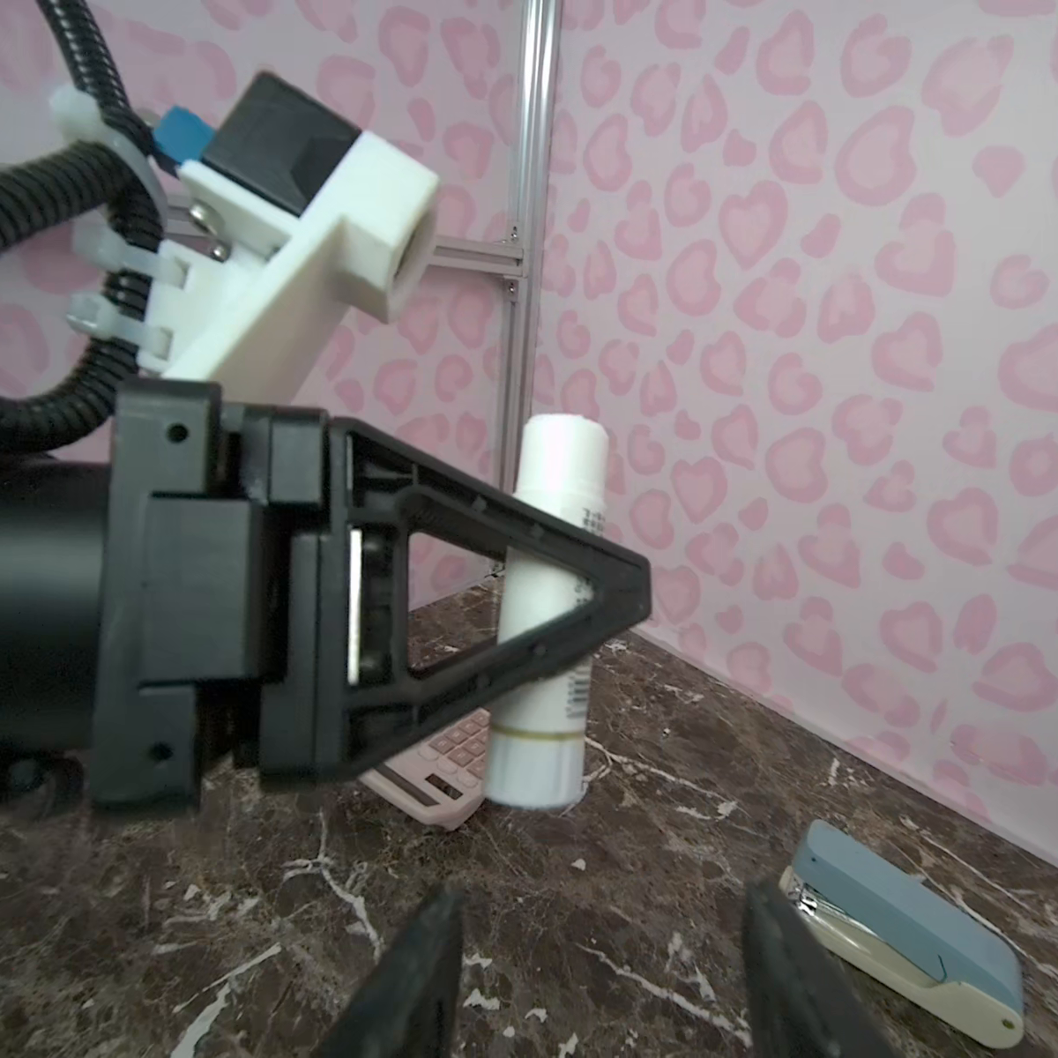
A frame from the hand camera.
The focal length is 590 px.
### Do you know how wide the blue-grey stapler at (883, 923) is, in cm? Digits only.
6.6

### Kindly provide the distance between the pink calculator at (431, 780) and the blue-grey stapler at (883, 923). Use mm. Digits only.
333

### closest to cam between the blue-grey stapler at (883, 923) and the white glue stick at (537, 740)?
white glue stick

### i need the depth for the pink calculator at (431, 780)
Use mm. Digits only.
468

